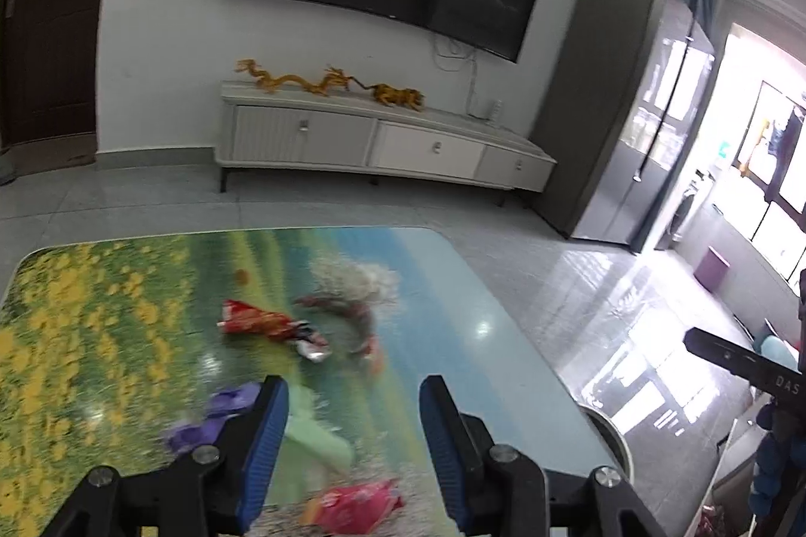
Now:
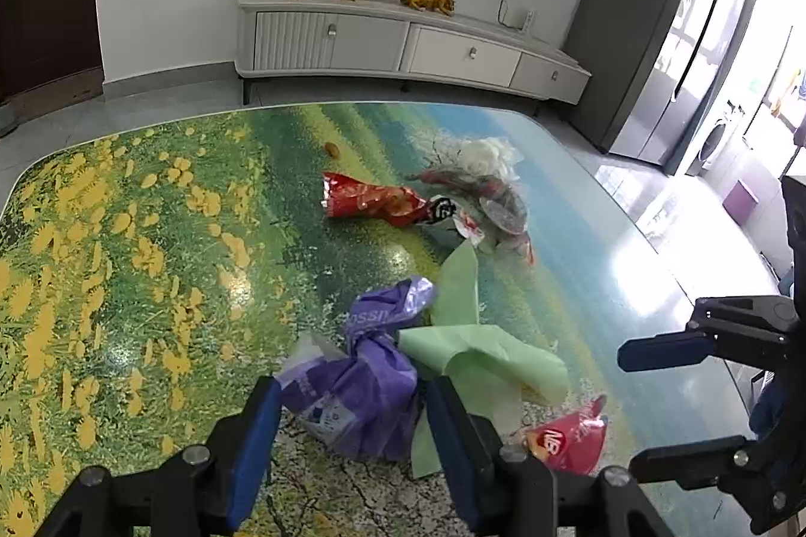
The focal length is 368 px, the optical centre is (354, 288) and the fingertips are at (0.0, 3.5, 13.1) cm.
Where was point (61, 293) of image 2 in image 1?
[49, 362]
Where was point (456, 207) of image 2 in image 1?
[312, 330]
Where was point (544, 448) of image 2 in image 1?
[321, 505]
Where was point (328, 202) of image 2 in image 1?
[226, 322]
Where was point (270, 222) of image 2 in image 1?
[187, 332]
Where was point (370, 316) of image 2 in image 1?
[216, 404]
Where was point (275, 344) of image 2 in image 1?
[176, 414]
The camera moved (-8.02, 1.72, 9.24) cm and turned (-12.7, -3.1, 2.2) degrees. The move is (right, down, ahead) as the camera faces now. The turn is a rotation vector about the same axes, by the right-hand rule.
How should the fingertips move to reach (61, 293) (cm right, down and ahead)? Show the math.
Same point in image 1: (49, 362)
Lens distortion: too large to triangulate
Depth ≈ 16.3 cm
Right of the camera ≈ -17.0 cm
Down from the camera ≈ 0.3 cm
Offset = (right, down, depth) - fingertips = (-17.0, 0.3, 16.3) - (0.0, 3.5, 13.1) = (-17.0, -3.2, 3.2) cm
If I closed now, would that point be between the fingertips? no
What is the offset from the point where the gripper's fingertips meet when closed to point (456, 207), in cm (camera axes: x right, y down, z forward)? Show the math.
Same point in image 1: (312, 330)
Lens distortion: small
Without the rotation = (312, 330) rotated by (12.7, 3.1, -2.2) degrees = (332, 249)
Shift in x = 332 - 456 = -124 px
Pixels from centre = 332 - 354 = -22 px
Depth = (focal length * move right - pixels from centre * move ahead) / shift = (368 * (-8.02) - (-22) * 9.24) / (-124) = (-2951.36 - (-203.28)) / (-124) = -2748.08 / (-124) = 22.2 cm
Right of the camera ≈ 6.4 cm
Down from the camera ≈ -5.1 cm
Offset = (right, down, depth) - fingertips = (6.4, -5.1, 22.2) - (0.0, 3.5, 13.1) = (6.4, -8.6, 9.1) cm
If I closed now, would that point be between the fingertips? no
